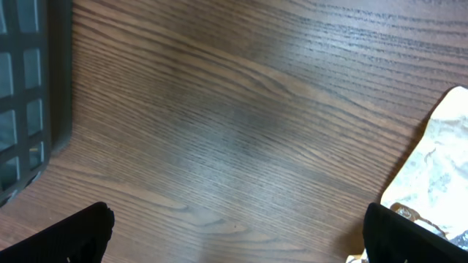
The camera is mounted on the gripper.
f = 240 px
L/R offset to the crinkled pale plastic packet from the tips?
6.2 inches to the right or so.
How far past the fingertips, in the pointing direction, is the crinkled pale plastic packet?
Roughly 3.2 inches.
